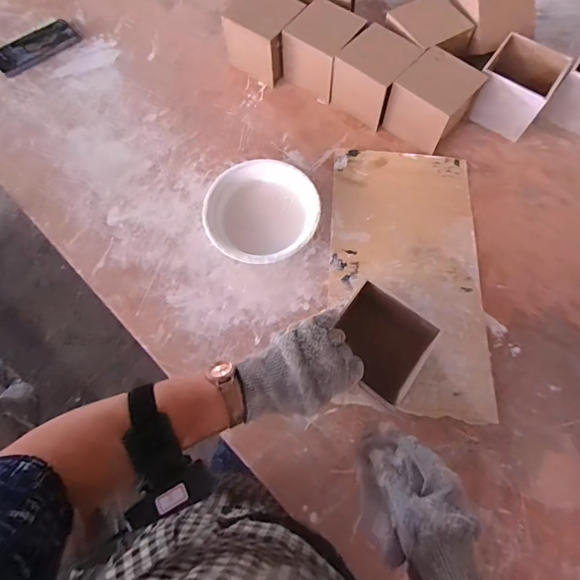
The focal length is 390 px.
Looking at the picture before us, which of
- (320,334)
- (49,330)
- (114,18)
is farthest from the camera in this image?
(49,330)

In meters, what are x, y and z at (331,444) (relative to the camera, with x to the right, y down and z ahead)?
(0.056, 0.193, 0.540)

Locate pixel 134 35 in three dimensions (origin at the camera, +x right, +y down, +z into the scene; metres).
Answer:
(-0.325, -0.532, 0.750)

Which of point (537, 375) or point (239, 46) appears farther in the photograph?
point (239, 46)

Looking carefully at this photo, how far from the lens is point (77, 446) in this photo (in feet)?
1.141

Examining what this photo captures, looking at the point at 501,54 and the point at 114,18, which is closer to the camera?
the point at 501,54

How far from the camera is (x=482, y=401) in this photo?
21.38 inches

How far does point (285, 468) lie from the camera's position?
1.745ft

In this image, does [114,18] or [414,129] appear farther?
[114,18]

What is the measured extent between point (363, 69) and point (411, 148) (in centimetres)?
16.3

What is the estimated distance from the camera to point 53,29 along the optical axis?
0.740m

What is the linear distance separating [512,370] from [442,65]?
18.76 inches

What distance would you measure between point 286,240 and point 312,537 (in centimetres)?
37.1

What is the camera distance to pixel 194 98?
69.7 centimetres

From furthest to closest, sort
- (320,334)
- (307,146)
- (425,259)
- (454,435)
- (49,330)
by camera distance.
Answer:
1. (49,330)
2. (307,146)
3. (425,259)
4. (454,435)
5. (320,334)

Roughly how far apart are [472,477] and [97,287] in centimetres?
57.9

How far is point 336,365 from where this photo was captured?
1.339 ft

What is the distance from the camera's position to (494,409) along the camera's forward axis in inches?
21.19

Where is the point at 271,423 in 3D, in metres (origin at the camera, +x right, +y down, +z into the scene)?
(-0.022, 0.168, 0.544)

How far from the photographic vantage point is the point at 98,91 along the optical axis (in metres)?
0.702

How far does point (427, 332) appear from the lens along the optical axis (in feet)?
1.514

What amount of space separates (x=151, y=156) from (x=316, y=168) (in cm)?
29.2

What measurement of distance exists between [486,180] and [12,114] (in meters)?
0.857
